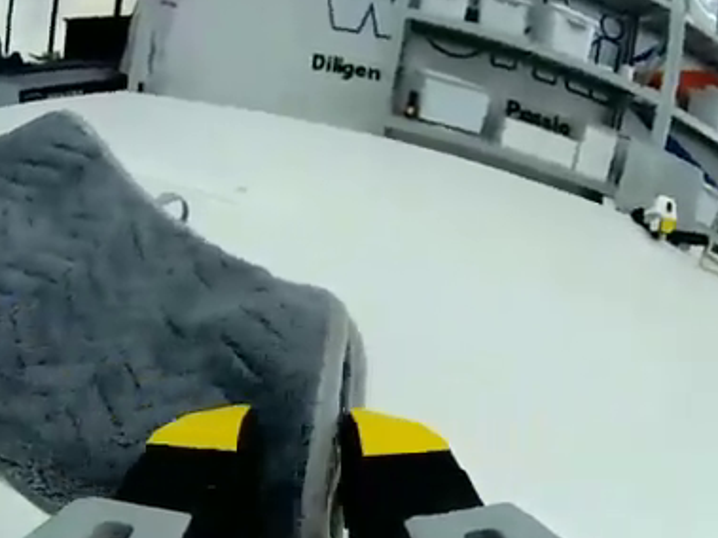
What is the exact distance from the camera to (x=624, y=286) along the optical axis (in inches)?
15.28

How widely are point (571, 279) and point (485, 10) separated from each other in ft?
6.199

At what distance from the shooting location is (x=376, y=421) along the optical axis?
105mm

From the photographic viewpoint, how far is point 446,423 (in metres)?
0.173

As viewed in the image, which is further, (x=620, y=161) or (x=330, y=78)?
(x=330, y=78)

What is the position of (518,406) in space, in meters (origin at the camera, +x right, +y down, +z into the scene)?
(0.085, 0.073, 0.192)

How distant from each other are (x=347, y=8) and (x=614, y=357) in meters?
2.558

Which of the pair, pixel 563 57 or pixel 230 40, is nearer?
pixel 563 57

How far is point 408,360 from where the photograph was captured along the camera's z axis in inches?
8.20

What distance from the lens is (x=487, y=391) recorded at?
0.199 meters

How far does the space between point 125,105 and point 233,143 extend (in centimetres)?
42.3

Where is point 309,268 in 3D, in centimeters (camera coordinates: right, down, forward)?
(-3.3, -0.1, 27.2)

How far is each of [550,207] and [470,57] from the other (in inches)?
77.18

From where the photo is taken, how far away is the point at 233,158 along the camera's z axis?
1.588 feet

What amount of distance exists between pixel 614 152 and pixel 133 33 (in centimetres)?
303.3

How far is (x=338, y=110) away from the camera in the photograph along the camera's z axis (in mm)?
2446

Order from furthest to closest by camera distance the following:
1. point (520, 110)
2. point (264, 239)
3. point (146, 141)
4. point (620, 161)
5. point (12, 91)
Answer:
point (520, 110) > point (620, 161) > point (12, 91) > point (146, 141) > point (264, 239)

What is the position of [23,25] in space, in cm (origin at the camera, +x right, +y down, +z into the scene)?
(-375.0, -276.5, 272.6)

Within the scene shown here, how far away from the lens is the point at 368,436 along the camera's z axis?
0.097m

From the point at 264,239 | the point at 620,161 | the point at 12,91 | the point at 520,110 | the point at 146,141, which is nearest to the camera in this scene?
the point at 264,239

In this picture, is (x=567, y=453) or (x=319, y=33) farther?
(x=319, y=33)

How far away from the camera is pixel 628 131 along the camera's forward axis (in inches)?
83.67

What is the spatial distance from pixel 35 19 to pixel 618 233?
206.52 inches
